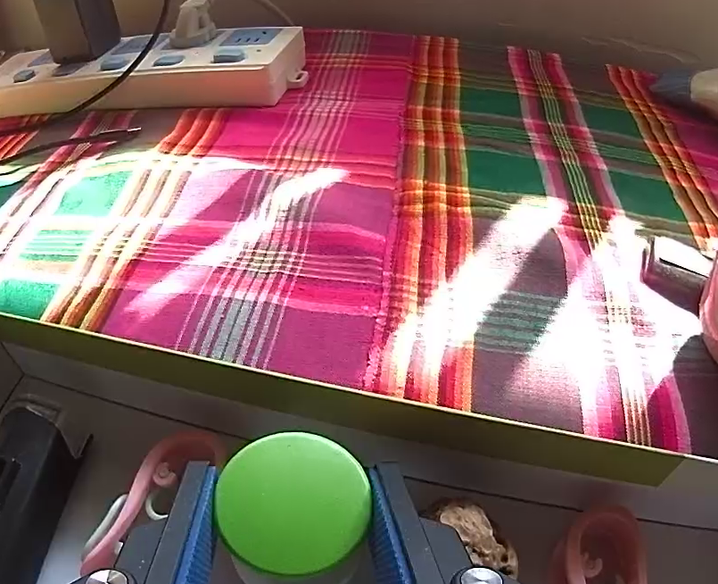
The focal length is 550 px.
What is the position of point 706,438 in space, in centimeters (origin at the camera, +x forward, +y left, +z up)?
(14.9, -11.6, -4.4)

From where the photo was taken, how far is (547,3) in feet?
1.213

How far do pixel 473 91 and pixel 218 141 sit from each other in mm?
153

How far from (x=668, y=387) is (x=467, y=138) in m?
0.160

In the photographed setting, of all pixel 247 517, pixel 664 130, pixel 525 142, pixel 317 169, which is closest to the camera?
pixel 247 517

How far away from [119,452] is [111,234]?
0.355ft

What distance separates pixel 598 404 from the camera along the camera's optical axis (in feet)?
0.522

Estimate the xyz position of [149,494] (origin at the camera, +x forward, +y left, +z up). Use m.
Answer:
(0.122, 0.051, -0.050)

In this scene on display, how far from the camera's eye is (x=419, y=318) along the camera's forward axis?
184 millimetres

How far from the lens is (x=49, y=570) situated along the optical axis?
0.118 m

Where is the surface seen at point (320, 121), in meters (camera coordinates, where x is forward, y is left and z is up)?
(0.283, 0.019, 0.091)

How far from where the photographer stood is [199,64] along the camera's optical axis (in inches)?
11.44

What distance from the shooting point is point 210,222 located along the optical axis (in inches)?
8.70

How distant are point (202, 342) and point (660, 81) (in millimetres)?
344

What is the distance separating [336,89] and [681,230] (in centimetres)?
20.5

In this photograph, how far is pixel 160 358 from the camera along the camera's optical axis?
0.430ft

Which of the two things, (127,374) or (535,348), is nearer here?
(127,374)

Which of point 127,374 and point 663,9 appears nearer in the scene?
point 127,374

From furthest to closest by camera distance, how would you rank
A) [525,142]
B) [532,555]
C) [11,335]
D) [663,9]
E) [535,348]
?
1. [663,9]
2. [525,142]
3. [535,348]
4. [11,335]
5. [532,555]

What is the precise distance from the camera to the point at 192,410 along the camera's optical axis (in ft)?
0.470

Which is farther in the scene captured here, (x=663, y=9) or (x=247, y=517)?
(x=663, y=9)

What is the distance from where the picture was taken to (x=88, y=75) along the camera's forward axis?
0.987 ft
